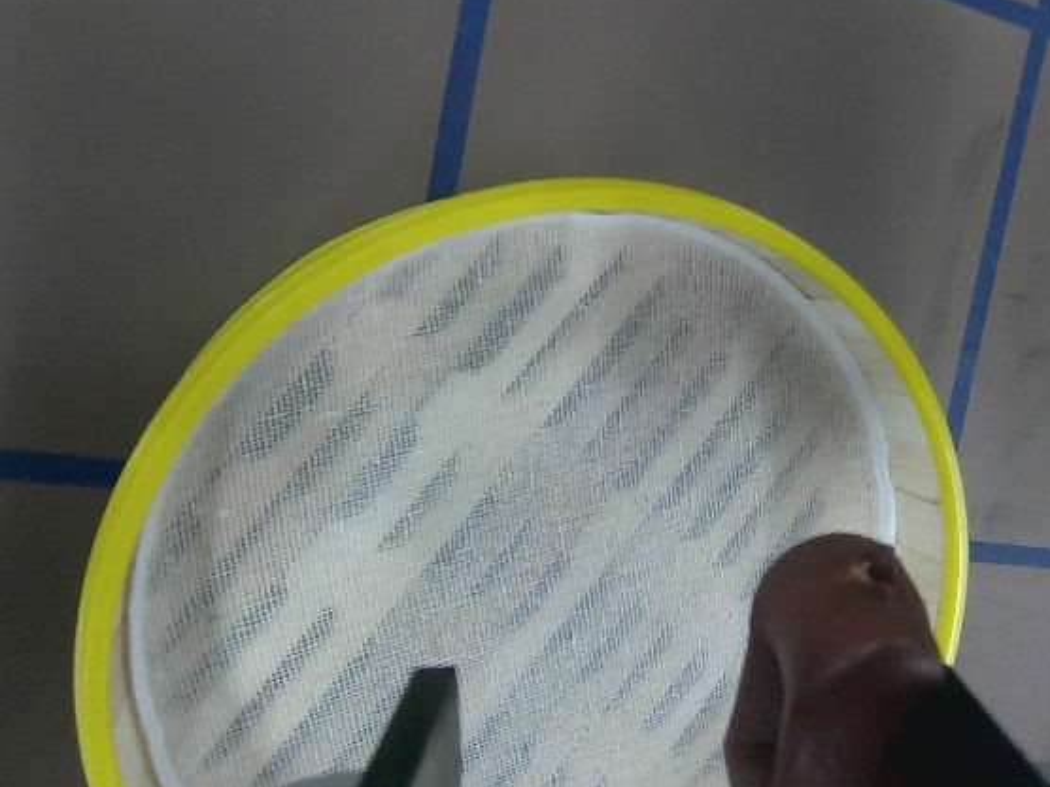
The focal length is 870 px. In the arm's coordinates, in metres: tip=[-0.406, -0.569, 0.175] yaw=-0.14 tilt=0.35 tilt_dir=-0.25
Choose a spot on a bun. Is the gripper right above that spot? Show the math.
Bun: at (831, 674)
Spot straight below the gripper: (547, 552)
Error right in the picture ≈ 0.011 m
Error up in the picture ≈ 0.018 m, after correcting for the viewing angle (in raw pixels, the point is below the landing spot)
Picture right, in the arm's axes = (cos(yaw), sin(yaw)) = (cos(-0.14), sin(-0.14)) = (0.990, -0.140)
Picture up, in the arm's axes = (-sin(yaw), cos(yaw)) = (0.140, 0.990)
Move = error right * picture right + error up * picture up = 0.011 * (0.990, -0.140) + 0.018 * (0.140, 0.990) = (0.013, 0.016) m
Target = tip + move = (-0.406, -0.569) + (0.013, 0.016) = (-0.393, -0.553) m
Distance to move = sqrt(0.013^2 + 0.016^2) = 0.021 m
Lined up (within 0.02 m)? 0.021 >= 0.02, so no
